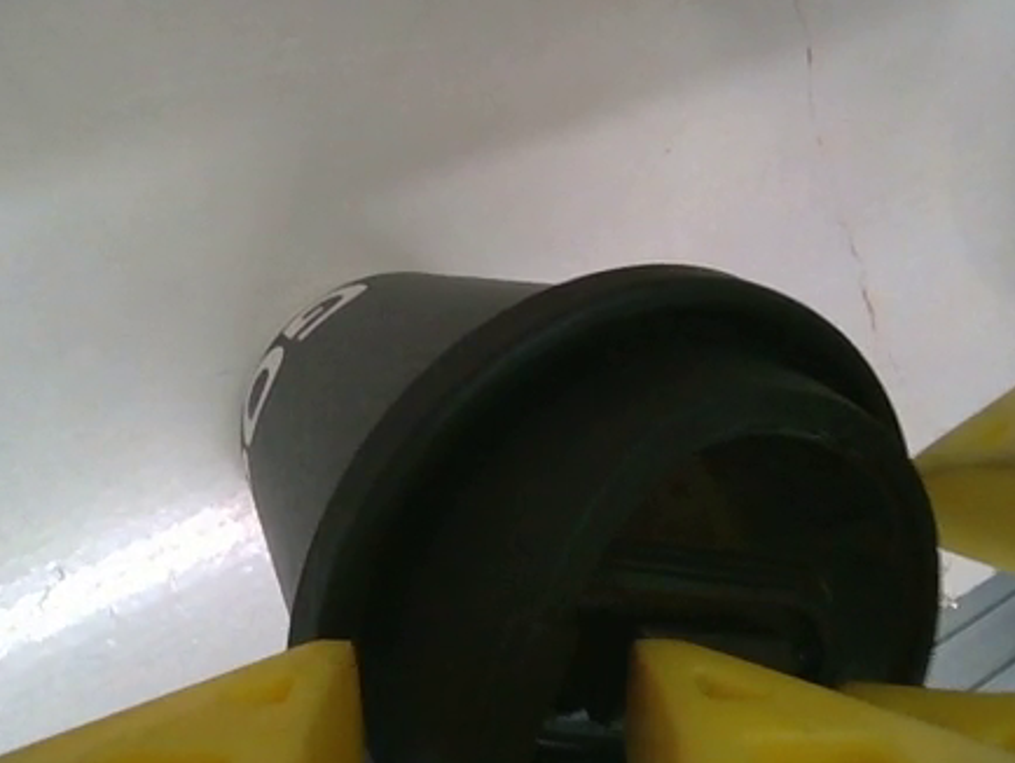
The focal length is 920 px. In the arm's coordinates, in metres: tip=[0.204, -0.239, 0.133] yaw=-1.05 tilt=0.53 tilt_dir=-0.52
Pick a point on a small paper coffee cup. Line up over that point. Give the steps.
Small paper coffee cup: at (342, 399)
Spot straight below the gripper: (493, 687)
Gap right in the image ≈ 0.002 m
Gap up in the image ≈ 0.019 m
Image right, in the arm's axes = (cos(yaw), sin(yaw)) = (cos(-1.05), sin(-1.05)) = (0.498, -0.867)
Image up, in the arm's axes = (-sin(yaw), cos(yaw)) = (0.867, 0.498)
Move = gap right × image right + gap up × image up = 0.002 × (0.498, -0.867) + 0.019 × (0.867, 0.498) = (0.017, 0.008) m
Target = tip + move = (0.204, -0.239) + (0.017, 0.008) = (0.221, -0.231) m
Length of the move = √(0.017² + 0.008²) = 0.019 m
Lined up already (within 0.02 m)? 0.019 < 0.02, so yes
